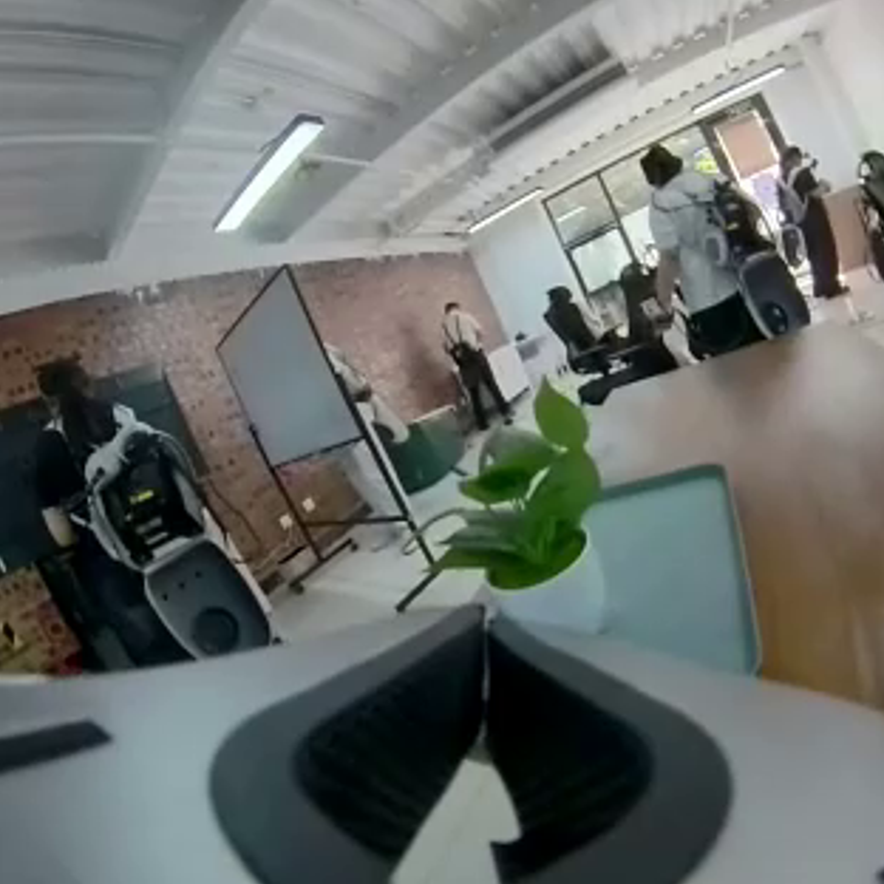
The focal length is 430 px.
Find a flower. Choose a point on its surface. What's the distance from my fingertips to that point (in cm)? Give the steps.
Where the fingertips would meet: pixel (461, 594), depth: about 10.7 cm
Flower: pixel (536, 497), depth: about 30.5 cm
Forward = object depth - fingertip depth = 30.5 - 10.7 = 19.8 cm
Right of the fingertips: about 4.2 cm
Down from the fingertips: about 2.3 cm
Straight-line distance = sqrt(forward^2 + right^2 + down^2) = sqrt(19.8^2 + 4.2^2 + 2.3^2) = 20.4 cm
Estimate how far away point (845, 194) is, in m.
4.150
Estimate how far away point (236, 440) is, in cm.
302.1
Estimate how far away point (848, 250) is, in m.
4.334
